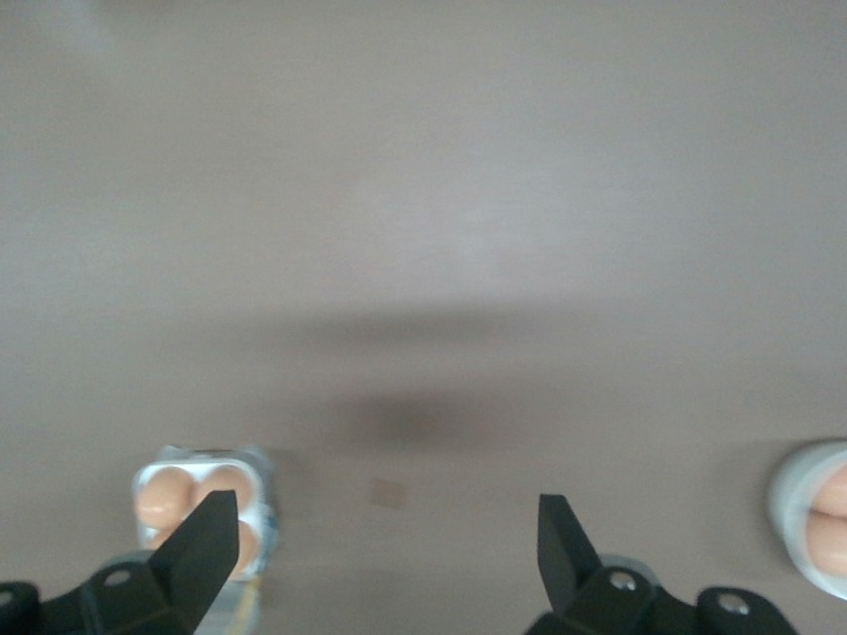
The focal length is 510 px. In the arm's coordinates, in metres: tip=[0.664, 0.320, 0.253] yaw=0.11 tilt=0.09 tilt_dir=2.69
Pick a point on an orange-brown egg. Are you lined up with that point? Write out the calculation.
Orange-brown egg: pixel (225, 476)
Spot straight below the gripper: (435, 370)
Gap right in the picture ≈ -0.167 m
Gap up in the picture ≈ -0.080 m
Picture right, in the arm's axes = (cos(yaw), sin(yaw)) = (cos(0.11), sin(0.11)) = (0.994, 0.110)
Picture up, in the arm's axes = (-sin(yaw), cos(yaw)) = (-0.110, 0.994)
Move = gap right × picture right + gap up × picture up = -0.167 × (0.994, 0.110) + (-0.080) × (-0.110, 0.994) = (-0.157, -0.098) m
Target = tip + move = (0.664, 0.320) + (-0.157, -0.098) = (0.507, 0.222) m
Length of the move = √((-0.157)² + (-0.098)²) = 0.185 m
Lined up (within 0.02 m)? 0.185 ≥ 0.02, so no
